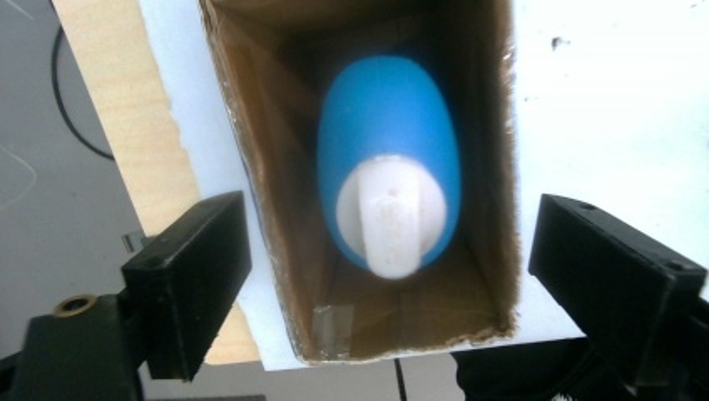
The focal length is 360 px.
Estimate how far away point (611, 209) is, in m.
0.293
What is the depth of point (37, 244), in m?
1.121
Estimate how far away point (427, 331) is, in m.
0.162
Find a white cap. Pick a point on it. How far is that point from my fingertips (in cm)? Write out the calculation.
Where the fingertips would meet: at (385, 224), depth: about 11.4 cm
White cap: at (390, 213), depth: about 9.8 cm
Ahead = object depth - fingertip depth = 9.8 - 11.4 = -1.6 cm
Right of the fingertips: about 0.0 cm
Down from the fingertips: about -0.4 cm
Total distance = sqrt(ahead^2 + right^2 + down^2) = sqrt((-1.6)^2 + 0.0^2 + (-0.4)^2) = 1.6 cm
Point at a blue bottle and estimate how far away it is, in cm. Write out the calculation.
Position in the image: (387, 149)
Edge pixels: (318, 171), (458, 163)
Size in the image = sqrt((458 - 318)^2 + (171 - 163)^2) = 140 px
Physical size: about 4.9 cm
Depth = focal length * physical size / size in the image = 360 * 4.9 / 140 = 12.6 cm
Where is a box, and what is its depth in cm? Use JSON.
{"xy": [285, 42], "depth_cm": 20.5}
